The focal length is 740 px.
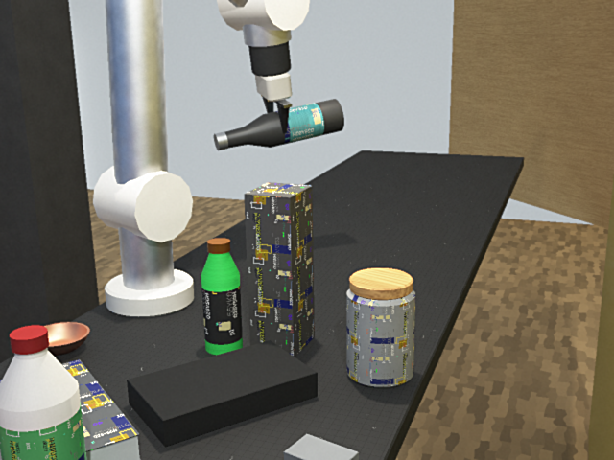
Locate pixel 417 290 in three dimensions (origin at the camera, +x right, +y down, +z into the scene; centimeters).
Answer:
(18.1, 9.9, 120.2)

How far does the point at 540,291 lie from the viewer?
3.776 metres

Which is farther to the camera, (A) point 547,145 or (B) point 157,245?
(A) point 547,145

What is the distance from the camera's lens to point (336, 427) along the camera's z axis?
802mm

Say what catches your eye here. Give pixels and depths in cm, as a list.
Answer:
- box (280, 264): 93.8 cm

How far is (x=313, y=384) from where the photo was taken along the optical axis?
860mm

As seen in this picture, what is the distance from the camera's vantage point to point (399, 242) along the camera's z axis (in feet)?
4.794

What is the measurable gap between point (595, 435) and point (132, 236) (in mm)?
1563

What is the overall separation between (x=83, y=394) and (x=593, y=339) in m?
2.831

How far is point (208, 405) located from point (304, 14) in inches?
27.16

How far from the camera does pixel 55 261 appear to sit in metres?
2.271

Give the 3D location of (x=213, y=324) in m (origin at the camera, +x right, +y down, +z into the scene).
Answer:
(-0.123, 0.124, 0.972)

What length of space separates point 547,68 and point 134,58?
466.0 cm

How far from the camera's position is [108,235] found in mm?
4930

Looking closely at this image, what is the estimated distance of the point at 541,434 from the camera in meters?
2.485

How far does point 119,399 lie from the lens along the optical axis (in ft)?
2.859

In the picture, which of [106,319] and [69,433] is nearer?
[69,433]
